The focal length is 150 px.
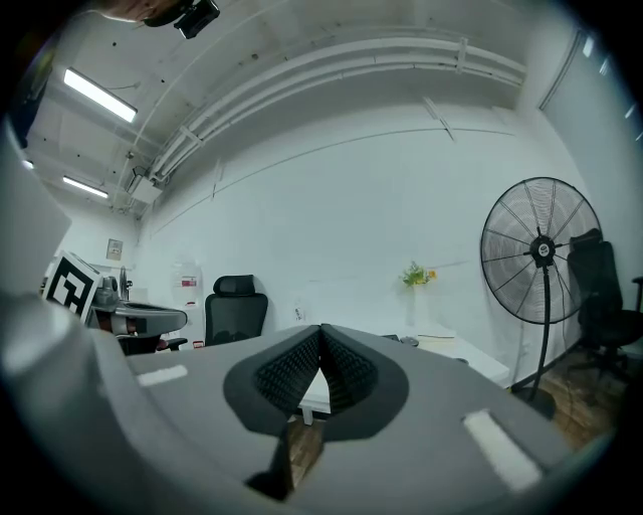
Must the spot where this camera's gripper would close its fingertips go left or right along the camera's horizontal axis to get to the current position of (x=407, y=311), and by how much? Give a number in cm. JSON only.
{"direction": "right", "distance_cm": 49.6}

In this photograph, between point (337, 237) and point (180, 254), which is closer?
point (337, 237)

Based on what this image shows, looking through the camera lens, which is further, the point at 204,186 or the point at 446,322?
the point at 204,186

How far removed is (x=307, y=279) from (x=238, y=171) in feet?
4.660

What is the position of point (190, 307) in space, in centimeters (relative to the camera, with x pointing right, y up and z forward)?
(-135.2, -54.9, 122.0)

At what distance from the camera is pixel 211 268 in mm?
1336

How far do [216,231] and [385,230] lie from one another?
1.570 m

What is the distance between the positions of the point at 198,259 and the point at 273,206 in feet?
3.696

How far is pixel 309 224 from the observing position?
105.1cm

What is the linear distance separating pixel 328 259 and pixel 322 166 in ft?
2.396

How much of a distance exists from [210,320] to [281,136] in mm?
1807

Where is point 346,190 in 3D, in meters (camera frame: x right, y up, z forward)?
(0.165, 0.439, 1.005)

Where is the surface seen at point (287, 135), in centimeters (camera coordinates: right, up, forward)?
(-35.0, 119.9, 129.1)

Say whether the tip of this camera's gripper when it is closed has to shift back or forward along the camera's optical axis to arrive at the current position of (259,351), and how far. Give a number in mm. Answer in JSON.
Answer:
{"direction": "back", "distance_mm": 44}

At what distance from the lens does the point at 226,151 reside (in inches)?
63.99

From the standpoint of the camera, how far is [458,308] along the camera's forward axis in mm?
679

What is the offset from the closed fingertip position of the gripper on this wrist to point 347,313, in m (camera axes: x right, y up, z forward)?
(0.158, -0.311, 0.779)

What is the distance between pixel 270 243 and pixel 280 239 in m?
0.095

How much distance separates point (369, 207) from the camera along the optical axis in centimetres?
93.8

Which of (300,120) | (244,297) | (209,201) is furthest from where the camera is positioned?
(209,201)

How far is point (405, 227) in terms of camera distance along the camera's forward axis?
2.786ft

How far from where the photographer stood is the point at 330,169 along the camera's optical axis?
107.1 cm

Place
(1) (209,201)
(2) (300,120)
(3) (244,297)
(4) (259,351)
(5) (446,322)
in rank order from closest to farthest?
(4) (259,351)
(5) (446,322)
(3) (244,297)
(2) (300,120)
(1) (209,201)

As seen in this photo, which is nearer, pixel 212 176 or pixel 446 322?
pixel 446 322

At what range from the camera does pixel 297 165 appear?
117.5 centimetres

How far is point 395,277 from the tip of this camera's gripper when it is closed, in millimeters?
847

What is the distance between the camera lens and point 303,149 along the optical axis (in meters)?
1.186
